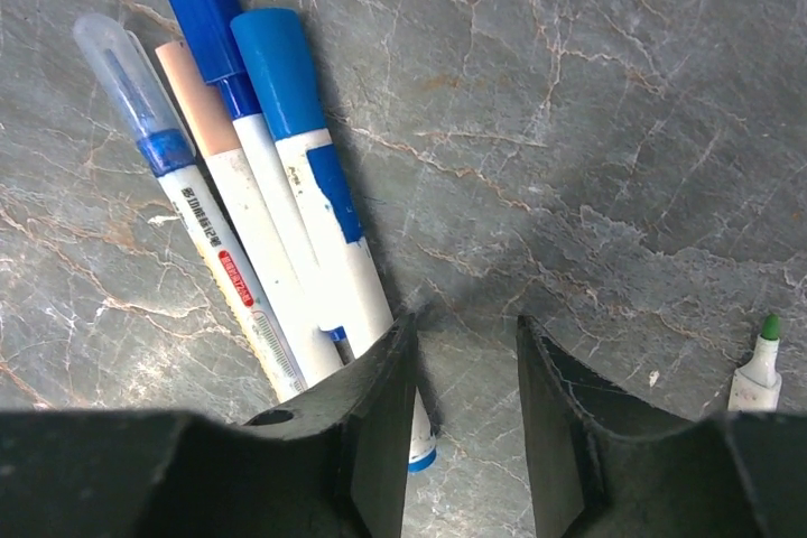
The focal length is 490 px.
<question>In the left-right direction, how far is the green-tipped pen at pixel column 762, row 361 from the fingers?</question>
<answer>8.5 cm right.</answer>
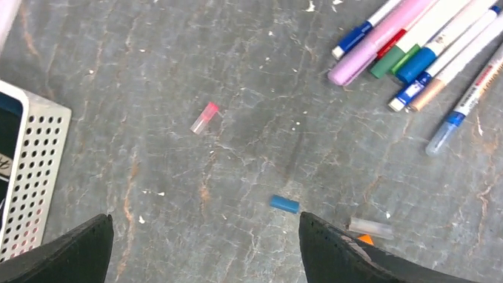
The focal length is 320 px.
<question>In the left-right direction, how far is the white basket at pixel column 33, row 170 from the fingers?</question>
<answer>21.9 cm left.</answer>
